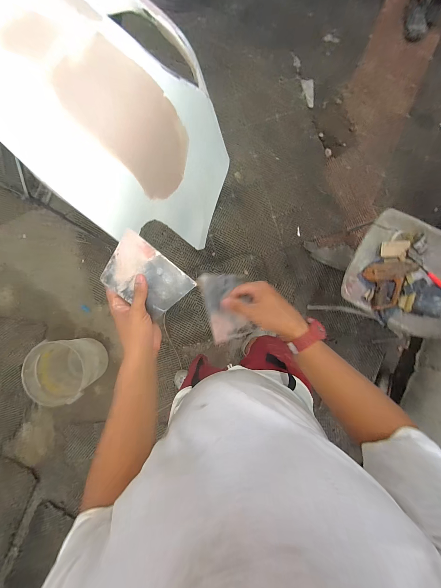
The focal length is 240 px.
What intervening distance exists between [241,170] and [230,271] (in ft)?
2.08

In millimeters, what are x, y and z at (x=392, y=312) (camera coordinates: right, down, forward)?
(748, 80, 1045)

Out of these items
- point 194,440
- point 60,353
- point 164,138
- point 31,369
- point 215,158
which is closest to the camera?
point 194,440

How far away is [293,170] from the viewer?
4.873 feet

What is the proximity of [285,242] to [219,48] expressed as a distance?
4.527 feet

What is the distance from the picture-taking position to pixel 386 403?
1.150ft

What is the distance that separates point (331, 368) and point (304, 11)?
250.8 cm

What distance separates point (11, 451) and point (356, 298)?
6.936 ft

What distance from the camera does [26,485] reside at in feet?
4.76

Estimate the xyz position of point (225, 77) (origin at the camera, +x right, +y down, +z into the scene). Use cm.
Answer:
(3.5, -142.6, 158.6)

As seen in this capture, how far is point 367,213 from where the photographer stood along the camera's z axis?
4.833ft

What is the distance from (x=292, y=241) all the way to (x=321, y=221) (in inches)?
8.28

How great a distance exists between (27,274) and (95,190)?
4.411 ft

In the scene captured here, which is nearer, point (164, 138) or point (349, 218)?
point (164, 138)

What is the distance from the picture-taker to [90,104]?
54.1cm

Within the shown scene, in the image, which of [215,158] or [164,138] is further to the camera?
[215,158]

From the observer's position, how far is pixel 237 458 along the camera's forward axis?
0.28 m

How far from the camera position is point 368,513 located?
21.1cm

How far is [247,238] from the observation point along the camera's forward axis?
4.850 ft

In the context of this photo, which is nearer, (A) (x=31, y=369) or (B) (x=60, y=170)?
(B) (x=60, y=170)

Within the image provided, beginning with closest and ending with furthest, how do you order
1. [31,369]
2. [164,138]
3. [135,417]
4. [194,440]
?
[194,440] < [135,417] < [164,138] < [31,369]

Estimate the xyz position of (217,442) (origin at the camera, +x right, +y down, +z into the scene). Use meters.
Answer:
(-0.005, 0.192, 0.313)

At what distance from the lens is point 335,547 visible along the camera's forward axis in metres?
0.18
